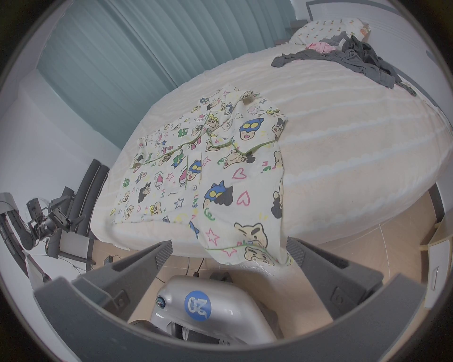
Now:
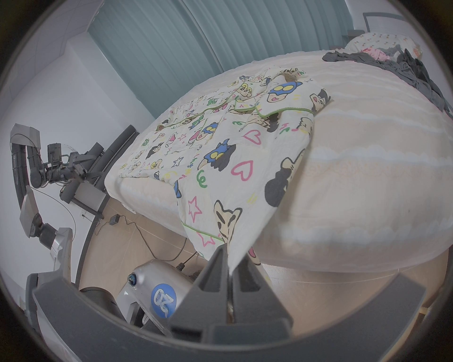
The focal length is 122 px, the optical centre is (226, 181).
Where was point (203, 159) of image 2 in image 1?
[205, 199]
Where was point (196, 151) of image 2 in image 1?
[193, 192]
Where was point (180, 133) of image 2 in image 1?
[166, 173]
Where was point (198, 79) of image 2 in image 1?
[152, 97]
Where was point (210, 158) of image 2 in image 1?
[211, 197]
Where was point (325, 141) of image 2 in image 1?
[288, 168]
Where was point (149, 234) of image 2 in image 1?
hidden
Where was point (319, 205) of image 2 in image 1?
[292, 214]
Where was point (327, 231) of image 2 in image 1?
[300, 226]
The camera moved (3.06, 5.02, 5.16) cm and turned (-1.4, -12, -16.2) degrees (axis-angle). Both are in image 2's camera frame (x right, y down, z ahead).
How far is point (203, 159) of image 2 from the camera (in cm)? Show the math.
Same point in image 1: (205, 199)
Lens distortion: small
Corrected for the turn = (205, 199) rotated by (1.4, 12, 16.2) degrees = (227, 193)
Shift in y = 193 − 159 = 34 px
Pixels from centre = 193 − 181 = 12 px
Depth = (focal length × move down − pixels from centre × move ahead) / shift = (122 × 5.02 − 12 × 5.16) / 34 = (612.44 − 61.92) / 34 = 550.52 / 34 = 16.2 cm
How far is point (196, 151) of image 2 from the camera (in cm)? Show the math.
Same point in image 1: (193, 192)
Lens distortion: small
Corrected for the turn = (193, 192) rotated by (1.4, 12, 16.2) degrees = (218, 183)
Shift in y = 183 − 151 = 32 px
Pixels from centre = 183 − 181 = 2 px
Depth = (focal length × move down − pixels from centre × move ahead) / shift = (122 × 5.02 − 2 × 5.16) / 32 = (612.44 − 10.32) / 32 = 602.12 / 32 = 18.8 cm
